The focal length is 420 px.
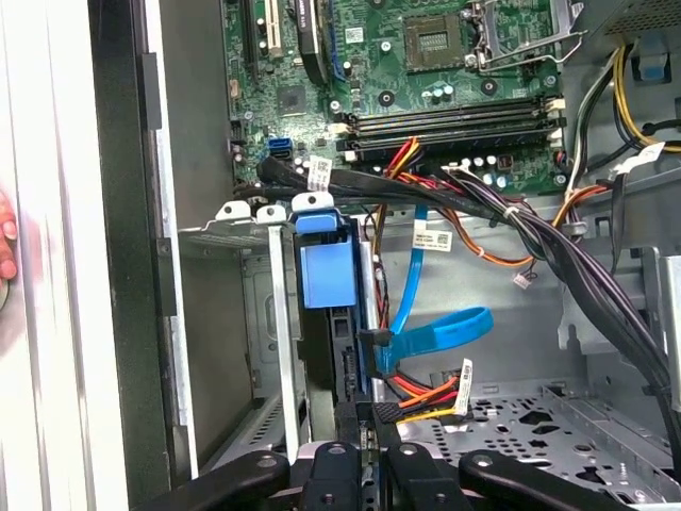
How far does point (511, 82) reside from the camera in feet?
1.00

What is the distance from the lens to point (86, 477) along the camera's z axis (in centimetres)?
35.2

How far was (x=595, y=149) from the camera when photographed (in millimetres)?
307

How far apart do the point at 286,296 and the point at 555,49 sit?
0.868 feet

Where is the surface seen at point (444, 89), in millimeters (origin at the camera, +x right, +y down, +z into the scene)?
(76, -122, 302)

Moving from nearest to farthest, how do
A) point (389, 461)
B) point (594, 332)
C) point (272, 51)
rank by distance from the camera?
point (389, 461), point (594, 332), point (272, 51)

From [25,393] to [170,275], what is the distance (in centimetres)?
29.4

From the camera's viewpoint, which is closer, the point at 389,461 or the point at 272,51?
the point at 389,461

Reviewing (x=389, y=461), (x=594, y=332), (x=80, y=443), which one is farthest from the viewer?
(x=80, y=443)

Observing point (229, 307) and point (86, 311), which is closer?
point (229, 307)

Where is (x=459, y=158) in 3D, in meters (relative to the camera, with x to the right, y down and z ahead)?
(0.087, -0.073, 0.302)

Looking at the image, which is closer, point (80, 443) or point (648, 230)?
point (648, 230)

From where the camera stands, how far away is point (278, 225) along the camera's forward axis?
18.0 cm

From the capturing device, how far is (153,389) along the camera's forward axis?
16.4cm

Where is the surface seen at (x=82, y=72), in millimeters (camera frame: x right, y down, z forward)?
(-217, -159, 355)

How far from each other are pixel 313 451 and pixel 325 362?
0.210 ft

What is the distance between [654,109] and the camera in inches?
12.05

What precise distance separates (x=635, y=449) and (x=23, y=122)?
49.1 centimetres

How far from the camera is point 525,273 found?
31.4cm

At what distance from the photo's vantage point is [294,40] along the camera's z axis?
0.32 metres

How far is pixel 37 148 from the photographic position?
1.175ft

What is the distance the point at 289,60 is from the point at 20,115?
0.24 meters

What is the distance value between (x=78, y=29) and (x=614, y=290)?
44.2cm
